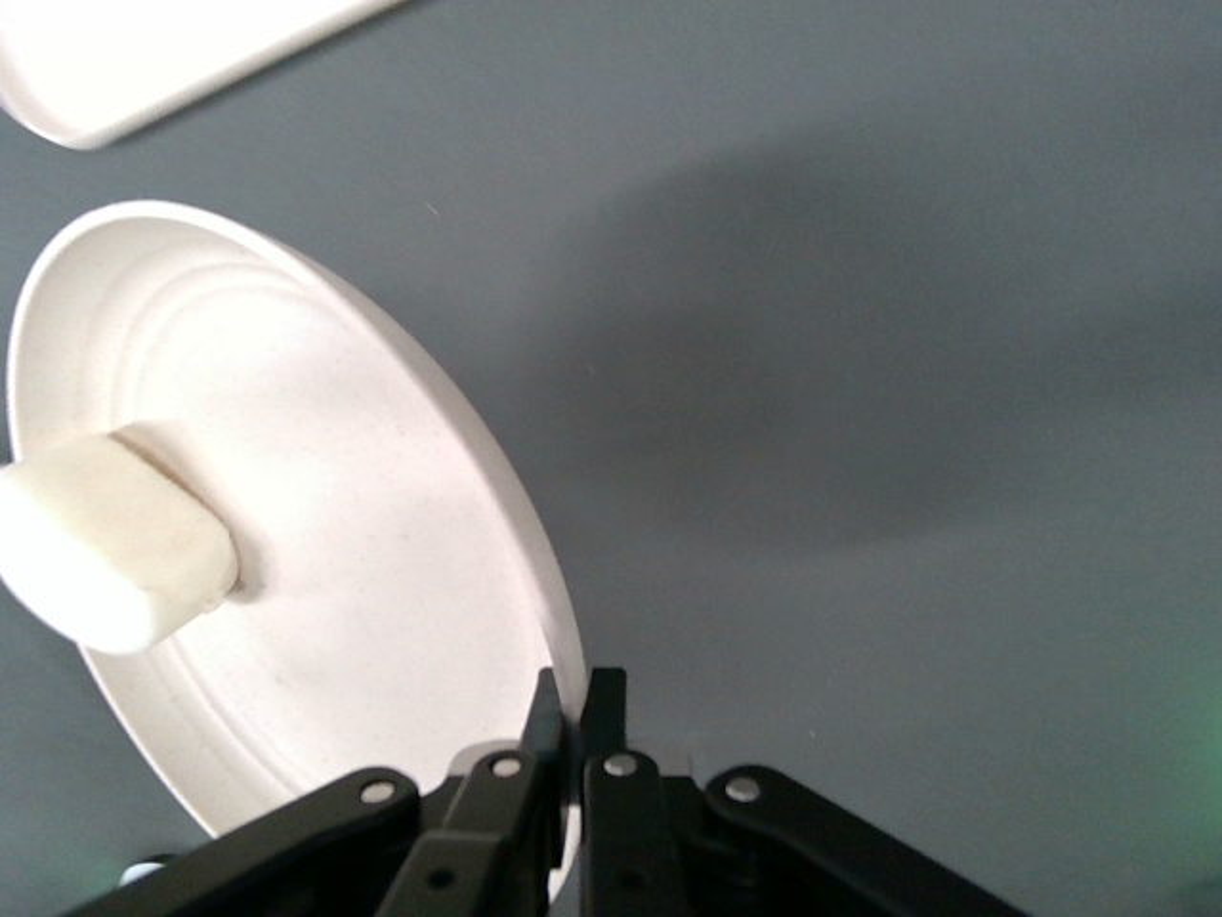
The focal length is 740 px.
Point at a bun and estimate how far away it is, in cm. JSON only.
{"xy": [111, 547], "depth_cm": 17.8}
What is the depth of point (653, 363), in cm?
38.2
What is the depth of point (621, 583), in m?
0.457
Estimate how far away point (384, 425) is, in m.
0.159
